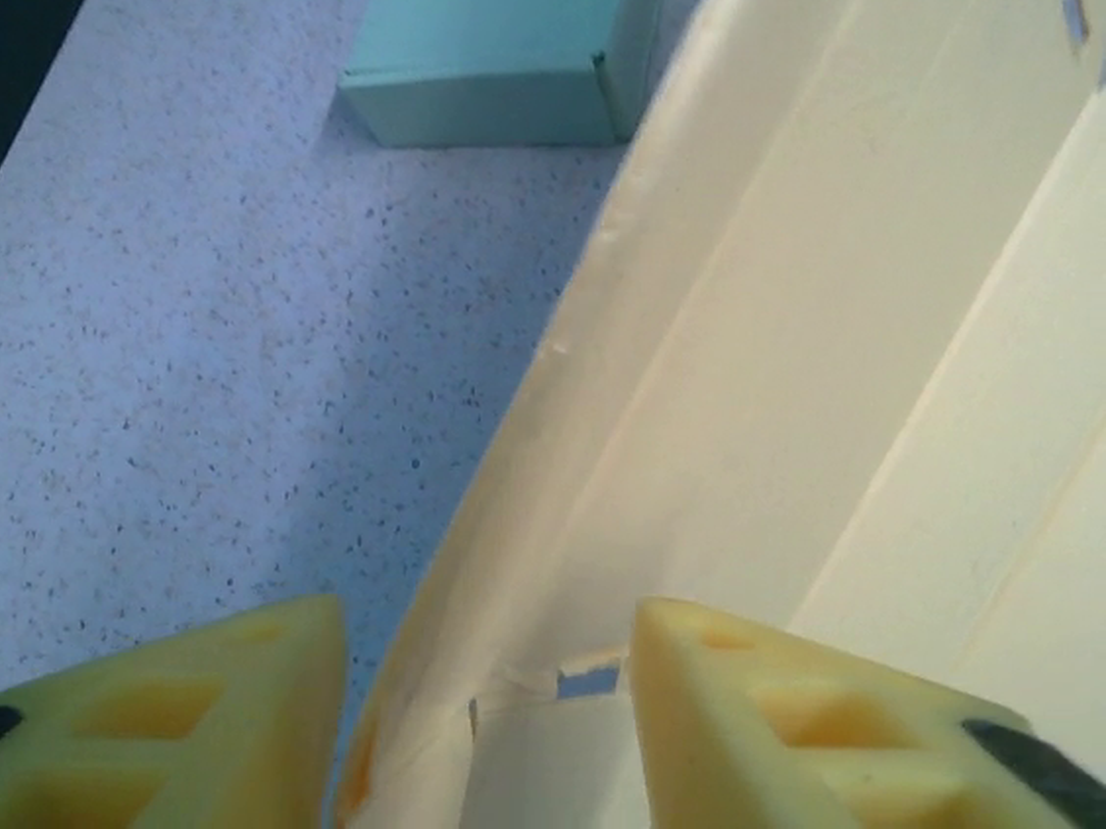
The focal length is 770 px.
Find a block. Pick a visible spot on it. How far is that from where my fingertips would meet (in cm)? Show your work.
Where the fingertips would meet: at (488, 637), depth: about 9.3 cm
Block: at (510, 16), depth: about 26.9 cm
Forward = object depth - fingertip depth = 26.9 - 9.3 = 17.6 cm
Right of the fingertips: about 1.0 cm
Down from the fingertips: about -15.5 cm
Total distance = sqrt(forward^2 + right^2 + down^2) = sqrt(17.6^2 + 1.0^2 + (-15.5)^2) = 23.5 cm
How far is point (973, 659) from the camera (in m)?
0.184
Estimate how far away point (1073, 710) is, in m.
0.173
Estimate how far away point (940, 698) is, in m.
0.066
